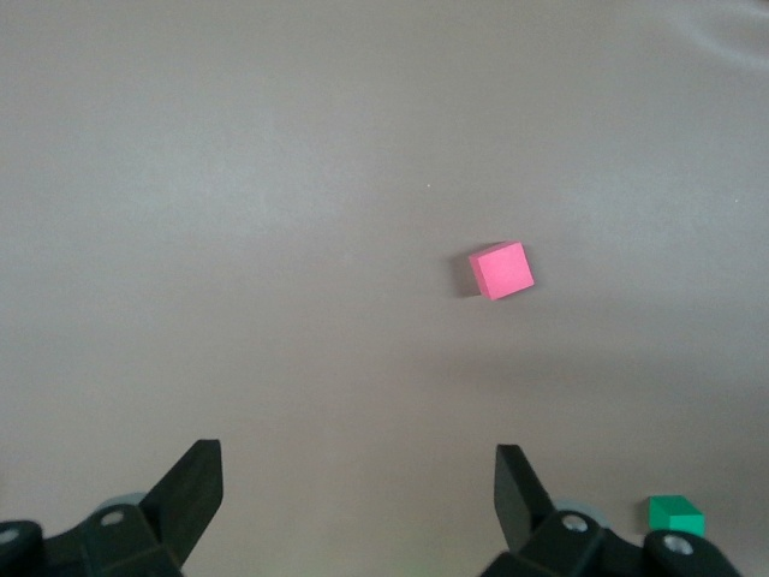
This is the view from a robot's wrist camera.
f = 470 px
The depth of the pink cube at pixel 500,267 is 0.597 m.
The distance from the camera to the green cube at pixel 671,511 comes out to 0.664 m.
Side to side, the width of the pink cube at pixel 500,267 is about 0.067 m.
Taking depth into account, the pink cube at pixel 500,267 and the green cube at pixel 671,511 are 0.441 m apart.
